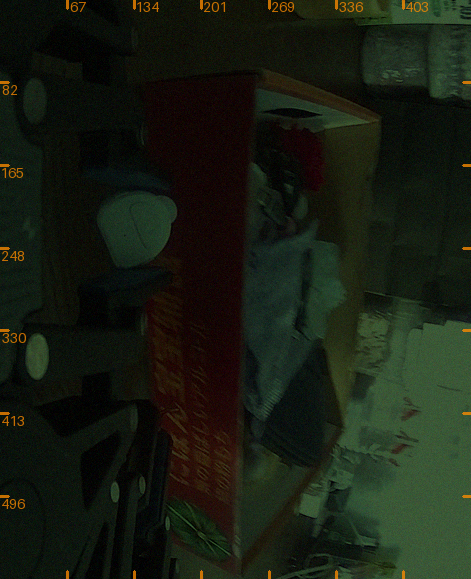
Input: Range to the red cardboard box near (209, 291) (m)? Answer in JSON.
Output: {"answer_m": 0.209}
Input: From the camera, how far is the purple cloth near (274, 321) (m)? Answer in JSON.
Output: {"answer_m": 0.247}
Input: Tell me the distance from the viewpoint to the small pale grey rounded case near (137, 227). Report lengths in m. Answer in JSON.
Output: {"answer_m": 0.126}
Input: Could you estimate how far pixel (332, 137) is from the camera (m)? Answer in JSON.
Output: {"answer_m": 0.381}
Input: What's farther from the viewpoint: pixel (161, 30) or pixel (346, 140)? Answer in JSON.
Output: {"answer": "pixel (346, 140)"}
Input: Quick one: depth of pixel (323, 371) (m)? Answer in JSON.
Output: {"answer_m": 0.446}
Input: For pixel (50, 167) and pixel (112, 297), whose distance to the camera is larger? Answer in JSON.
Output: {"answer": "pixel (50, 167)"}
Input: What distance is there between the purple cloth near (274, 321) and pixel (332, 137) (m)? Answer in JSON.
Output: {"answer_m": 0.218}
